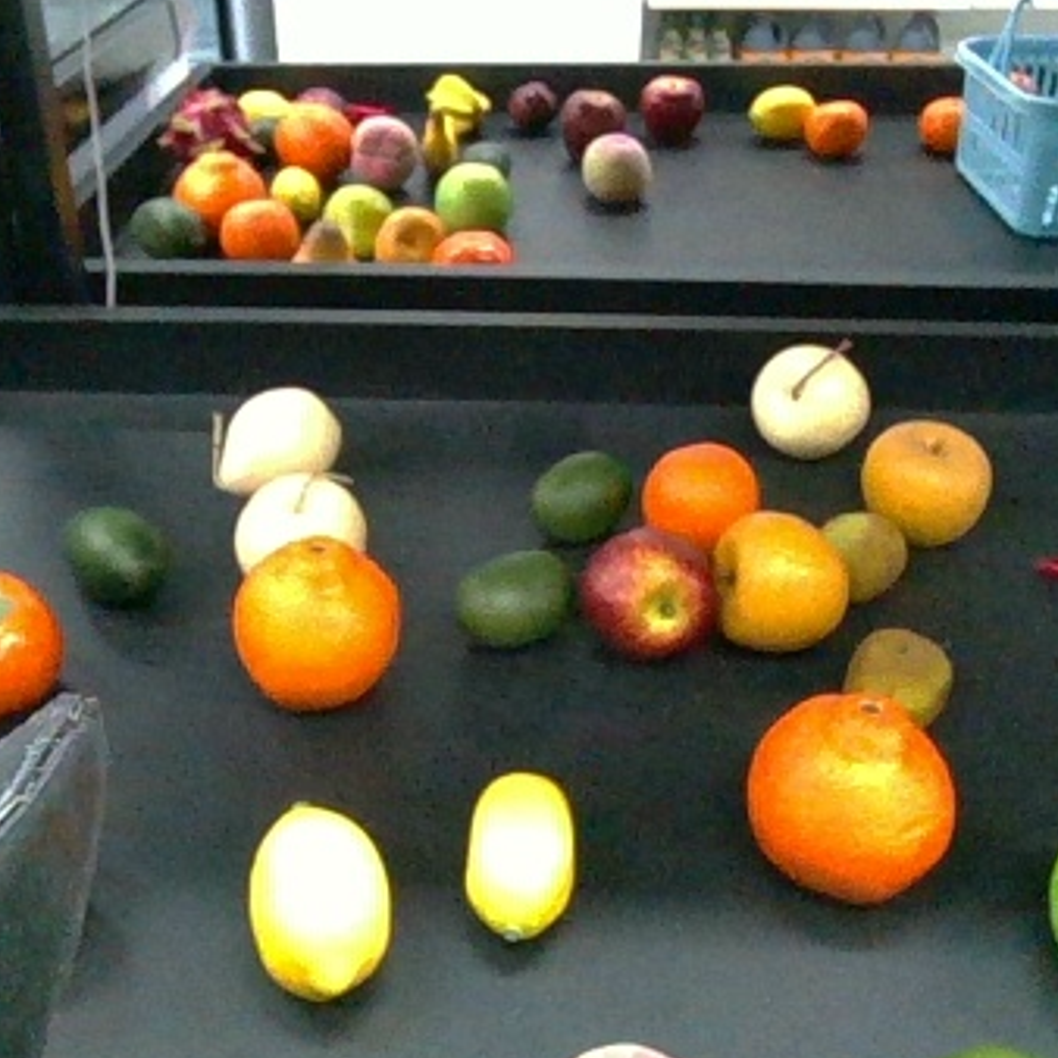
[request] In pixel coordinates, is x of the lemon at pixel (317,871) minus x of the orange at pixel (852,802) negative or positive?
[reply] negative
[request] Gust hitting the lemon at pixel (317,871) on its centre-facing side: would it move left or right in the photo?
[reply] left
